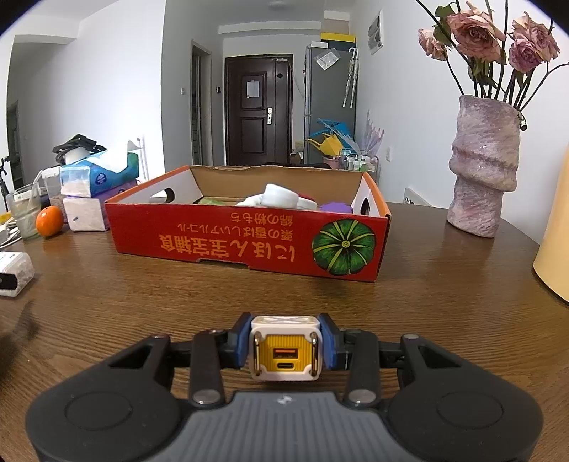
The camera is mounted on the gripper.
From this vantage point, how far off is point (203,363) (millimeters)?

approx. 71 millimeters

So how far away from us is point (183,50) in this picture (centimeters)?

approx. 226.1 centimeters

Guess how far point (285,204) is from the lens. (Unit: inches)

approx. 7.3 inches

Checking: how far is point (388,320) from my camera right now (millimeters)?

approx. 212 millimeters

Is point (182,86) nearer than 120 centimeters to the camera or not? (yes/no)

no

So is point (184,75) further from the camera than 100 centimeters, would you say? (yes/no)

yes

